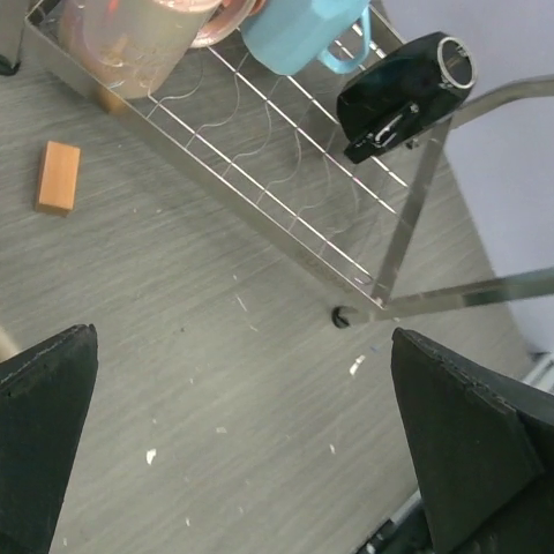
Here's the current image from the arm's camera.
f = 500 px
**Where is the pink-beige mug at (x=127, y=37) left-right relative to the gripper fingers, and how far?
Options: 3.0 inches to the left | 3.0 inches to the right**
3.0 inches to the left

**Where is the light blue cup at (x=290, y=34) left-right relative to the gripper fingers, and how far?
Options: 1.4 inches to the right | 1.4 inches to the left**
1.4 inches to the right

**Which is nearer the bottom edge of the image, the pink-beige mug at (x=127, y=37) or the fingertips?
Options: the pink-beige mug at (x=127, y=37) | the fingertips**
the fingertips

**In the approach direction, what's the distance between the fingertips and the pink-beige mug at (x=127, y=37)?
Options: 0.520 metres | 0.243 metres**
0.243 metres

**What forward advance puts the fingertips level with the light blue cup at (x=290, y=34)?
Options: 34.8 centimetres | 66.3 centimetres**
34.8 centimetres

